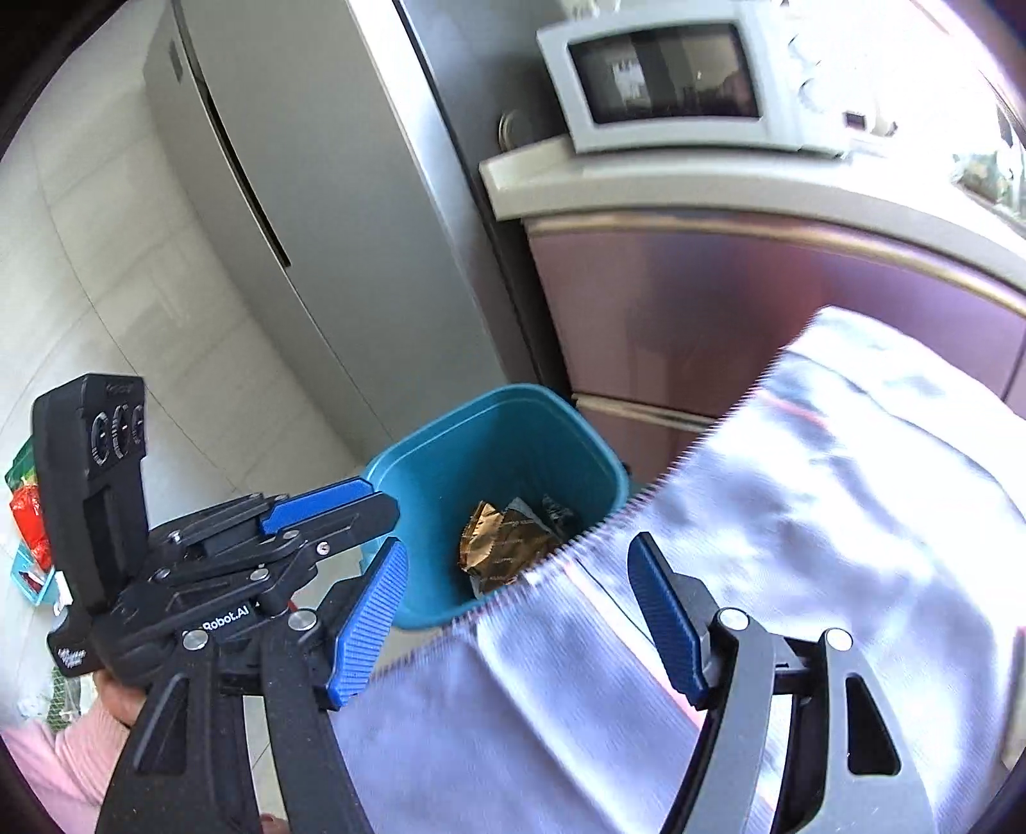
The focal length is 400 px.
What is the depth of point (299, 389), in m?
1.246
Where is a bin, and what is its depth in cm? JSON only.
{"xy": [514, 441], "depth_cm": 39.8}
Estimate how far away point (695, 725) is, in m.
0.105
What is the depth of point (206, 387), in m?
0.956
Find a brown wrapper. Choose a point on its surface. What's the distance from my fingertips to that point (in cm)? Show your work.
Where the fingertips would meet: at (519, 553), depth ≈ 12.9 cm
Brown wrapper: at (504, 543), depth ≈ 41.8 cm
Forward = object depth − fingertip depth = 41.8 − 12.9 = 28.9 cm
Right of the fingertips ≈ -1.4 cm
Down from the fingertips ≈ 7.0 cm
Total distance = √(forward² + right² + down²) = √(28.9² + (-1.4)² + 7.0²) = 29.8 cm
